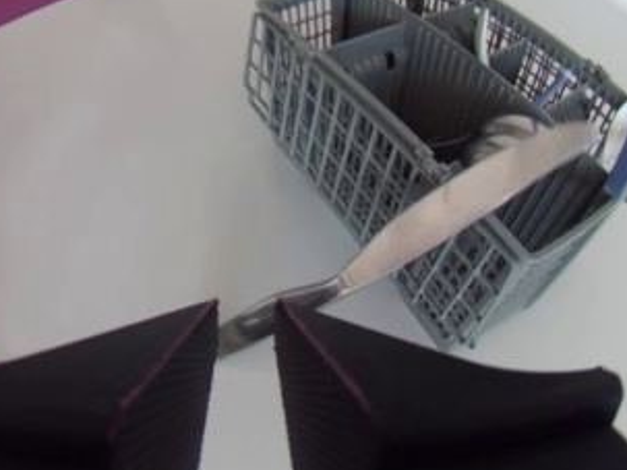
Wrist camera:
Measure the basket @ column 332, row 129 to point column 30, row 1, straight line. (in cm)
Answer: 53.5 cm.
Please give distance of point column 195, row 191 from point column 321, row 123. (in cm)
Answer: 11.3 cm.
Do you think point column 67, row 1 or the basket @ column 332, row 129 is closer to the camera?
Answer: The basket @ column 332, row 129.
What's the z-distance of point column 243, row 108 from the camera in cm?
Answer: 37.8 cm.
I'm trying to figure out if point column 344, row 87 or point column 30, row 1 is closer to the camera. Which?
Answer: Point column 344, row 87.
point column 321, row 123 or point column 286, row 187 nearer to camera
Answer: Point column 321, row 123.
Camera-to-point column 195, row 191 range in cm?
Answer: 32.9 cm.
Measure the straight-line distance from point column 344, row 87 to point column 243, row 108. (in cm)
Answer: 16.9 cm.
